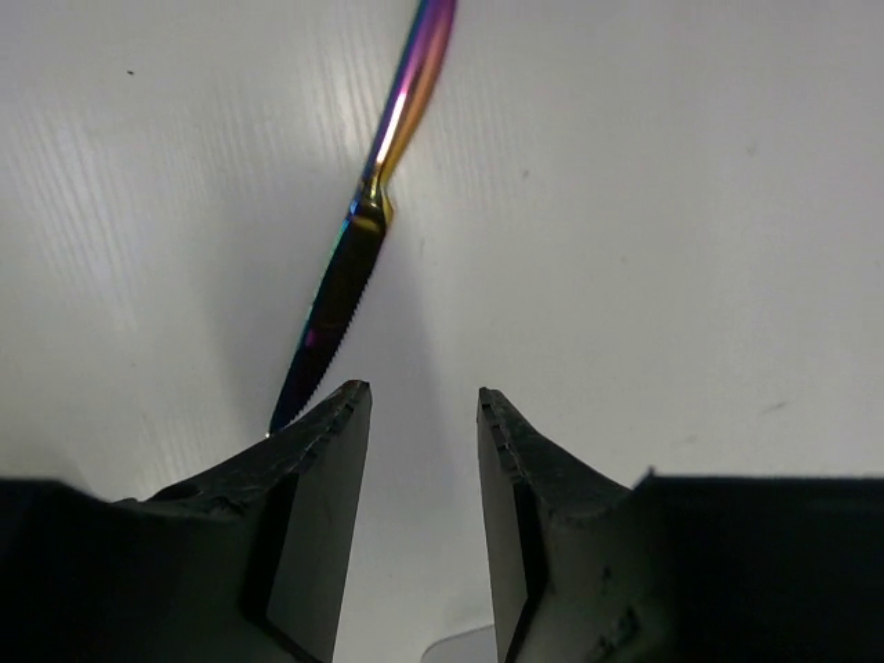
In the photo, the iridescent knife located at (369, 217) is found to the left of the gripper.
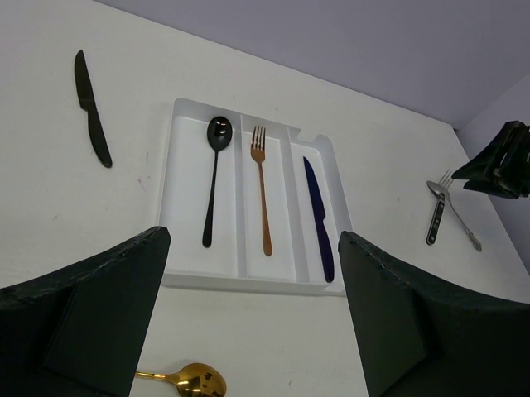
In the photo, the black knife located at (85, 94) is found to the left of the gripper.
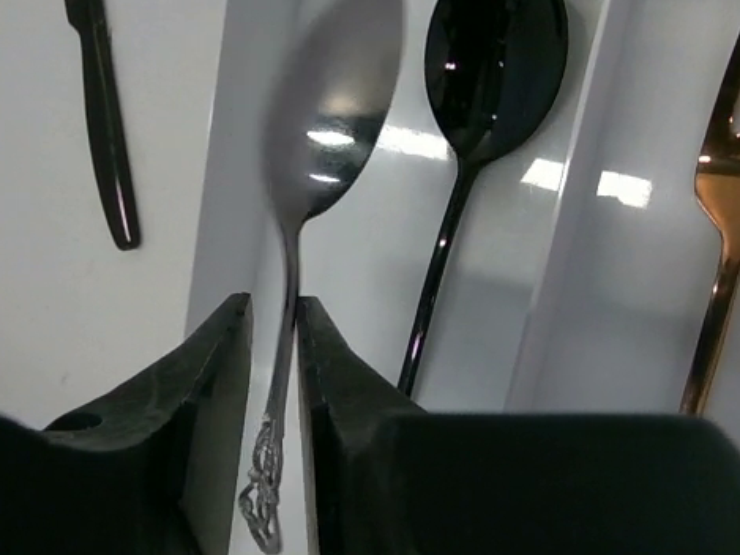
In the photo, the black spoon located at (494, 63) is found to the right of the gripper.
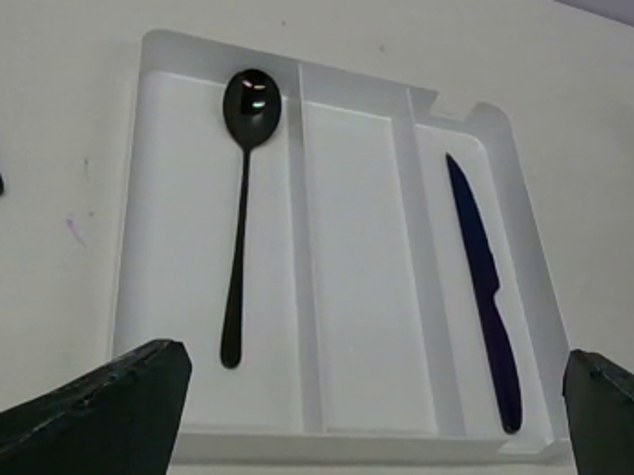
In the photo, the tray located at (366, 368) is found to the left of the gripper.
